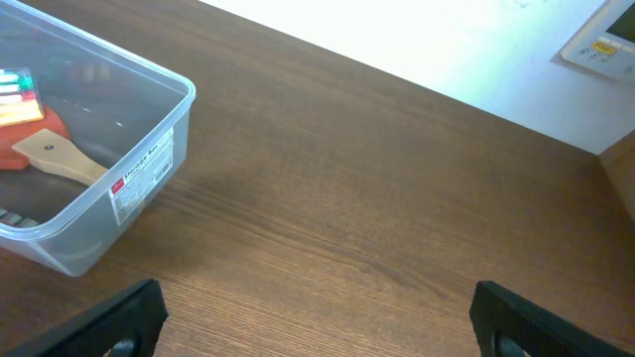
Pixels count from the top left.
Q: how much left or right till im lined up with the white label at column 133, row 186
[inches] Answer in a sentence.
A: The lateral move that lines the hand up with the white label at column 133, row 186 is 6.0 in left.
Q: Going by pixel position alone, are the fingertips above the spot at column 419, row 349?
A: Yes.
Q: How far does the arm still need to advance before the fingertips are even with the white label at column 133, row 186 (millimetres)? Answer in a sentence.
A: Only counting the approach direction, the white label at column 133, row 186 is forward of the fingertip plane by 167 mm.
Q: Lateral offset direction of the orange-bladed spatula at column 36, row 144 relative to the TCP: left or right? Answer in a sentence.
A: From the hand's current position, the orange-bladed spatula at column 36, row 144 is to the left.
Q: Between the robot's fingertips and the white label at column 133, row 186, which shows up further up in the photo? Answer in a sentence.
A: In the photo, the white label at column 133, row 186 appears further up.
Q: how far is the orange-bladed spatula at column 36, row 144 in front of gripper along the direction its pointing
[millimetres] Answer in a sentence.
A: The orange-bladed spatula at column 36, row 144 lies ahead of the gripper tips, along the gripper axis, by 222 mm.
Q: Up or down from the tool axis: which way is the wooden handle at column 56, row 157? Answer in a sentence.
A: For pointing at the wooden handle at column 56, row 157, the required vertical shift in the gripper frame is down.
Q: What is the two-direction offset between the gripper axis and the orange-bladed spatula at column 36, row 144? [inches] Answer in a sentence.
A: To center the orange-bladed spatula at column 36, row 144 on the tool axis, the gripper moves 10.7 in left and 1.1 in down.
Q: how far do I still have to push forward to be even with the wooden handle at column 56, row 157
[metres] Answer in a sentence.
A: In the gripper's forward direction, the gap from the tips to the wooden handle at column 56, row 157 measures 0.212 m.
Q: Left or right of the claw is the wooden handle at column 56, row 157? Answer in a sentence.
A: From the hand's current position, the wooden handle at column 56, row 157 is to the left.
